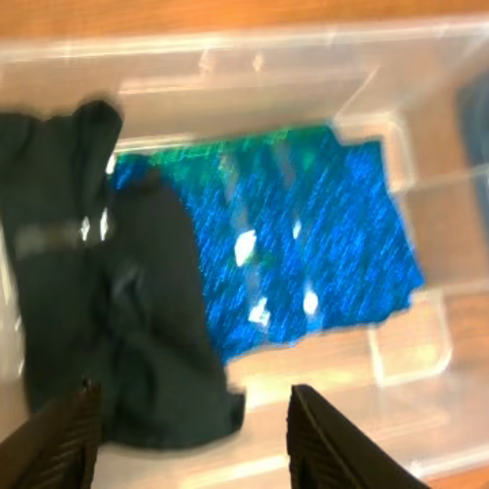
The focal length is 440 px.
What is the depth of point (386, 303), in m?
0.362
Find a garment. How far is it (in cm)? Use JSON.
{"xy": [101, 249], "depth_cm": 27.1}
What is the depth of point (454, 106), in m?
0.442
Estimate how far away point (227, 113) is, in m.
0.346
